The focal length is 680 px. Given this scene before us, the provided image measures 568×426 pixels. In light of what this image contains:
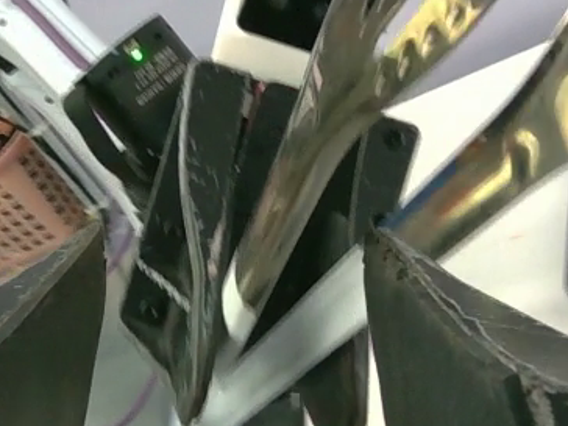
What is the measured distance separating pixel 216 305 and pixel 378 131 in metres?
0.094

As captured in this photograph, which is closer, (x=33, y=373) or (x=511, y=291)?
(x=33, y=373)

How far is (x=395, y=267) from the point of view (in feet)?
0.401

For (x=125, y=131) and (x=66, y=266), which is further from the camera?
(x=125, y=131)

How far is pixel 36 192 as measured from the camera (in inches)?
36.45

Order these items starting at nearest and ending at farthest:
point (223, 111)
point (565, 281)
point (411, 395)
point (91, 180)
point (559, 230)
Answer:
point (411, 395), point (223, 111), point (565, 281), point (559, 230), point (91, 180)

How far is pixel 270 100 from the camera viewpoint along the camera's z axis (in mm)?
245

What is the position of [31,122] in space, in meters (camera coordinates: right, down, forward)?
(-0.337, -0.121, 0.874)

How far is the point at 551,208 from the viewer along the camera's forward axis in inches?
23.68

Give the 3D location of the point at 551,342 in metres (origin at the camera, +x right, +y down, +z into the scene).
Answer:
(0.034, 0.016, 0.088)

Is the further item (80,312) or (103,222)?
(103,222)

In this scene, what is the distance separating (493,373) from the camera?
77 mm

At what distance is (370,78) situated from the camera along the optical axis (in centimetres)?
12.5

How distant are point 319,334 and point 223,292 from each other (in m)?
0.030

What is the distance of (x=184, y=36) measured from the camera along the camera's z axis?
0.819 m

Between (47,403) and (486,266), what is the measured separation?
1.735 ft

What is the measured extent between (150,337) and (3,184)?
0.760 meters

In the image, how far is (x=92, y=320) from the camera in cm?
13.5

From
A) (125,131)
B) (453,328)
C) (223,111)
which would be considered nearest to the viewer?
(453,328)

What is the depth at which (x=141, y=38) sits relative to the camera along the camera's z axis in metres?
0.306

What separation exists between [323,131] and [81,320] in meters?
0.060

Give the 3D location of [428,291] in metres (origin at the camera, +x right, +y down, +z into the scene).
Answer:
(0.022, 0.012, 0.107)

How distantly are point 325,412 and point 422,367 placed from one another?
10.1 centimetres
